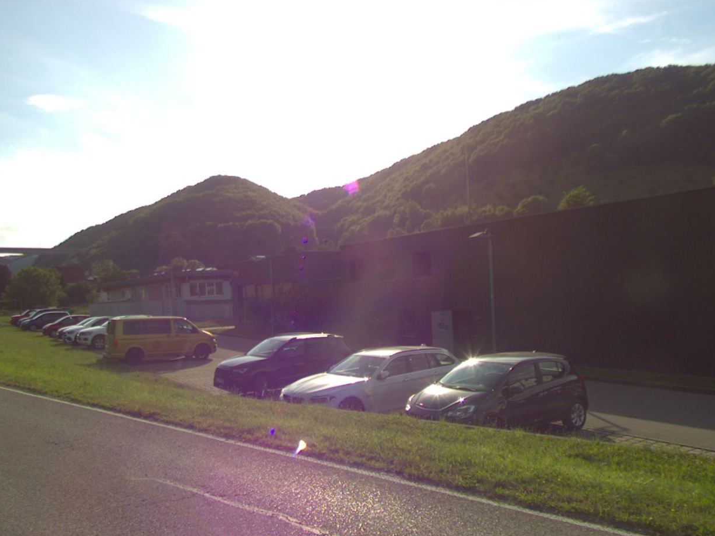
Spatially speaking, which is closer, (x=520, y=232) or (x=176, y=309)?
(x=520, y=232)

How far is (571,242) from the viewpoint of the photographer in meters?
22.5

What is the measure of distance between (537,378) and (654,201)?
37.6 feet

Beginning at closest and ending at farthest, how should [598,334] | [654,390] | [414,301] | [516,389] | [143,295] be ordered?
[516,389] < [654,390] < [598,334] < [414,301] < [143,295]

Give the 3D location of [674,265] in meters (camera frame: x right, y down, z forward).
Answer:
(9.87, -0.03, 19.71)

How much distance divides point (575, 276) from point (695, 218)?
14.2 ft

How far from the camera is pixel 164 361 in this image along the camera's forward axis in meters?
25.9

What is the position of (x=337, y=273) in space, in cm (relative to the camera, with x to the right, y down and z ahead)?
(-137, 40, 3783)

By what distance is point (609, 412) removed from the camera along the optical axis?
13.9 metres

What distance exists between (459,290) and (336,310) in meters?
9.37

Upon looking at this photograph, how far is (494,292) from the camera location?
22261 mm

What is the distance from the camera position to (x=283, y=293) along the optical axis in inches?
1344

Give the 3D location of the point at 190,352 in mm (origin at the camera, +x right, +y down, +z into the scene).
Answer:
(-7273, 3571, 24598)

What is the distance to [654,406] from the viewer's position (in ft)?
47.2

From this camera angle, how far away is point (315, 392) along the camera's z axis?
11.9 meters

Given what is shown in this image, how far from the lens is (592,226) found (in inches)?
860

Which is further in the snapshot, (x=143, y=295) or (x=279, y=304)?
(x=143, y=295)

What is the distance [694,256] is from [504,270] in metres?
6.96

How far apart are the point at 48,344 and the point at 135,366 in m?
14.8

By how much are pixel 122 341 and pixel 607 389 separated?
17566 mm

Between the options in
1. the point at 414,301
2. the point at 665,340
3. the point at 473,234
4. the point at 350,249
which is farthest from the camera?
the point at 350,249

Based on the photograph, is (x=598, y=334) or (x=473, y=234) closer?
(x=598, y=334)

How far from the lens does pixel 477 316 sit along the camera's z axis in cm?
2580
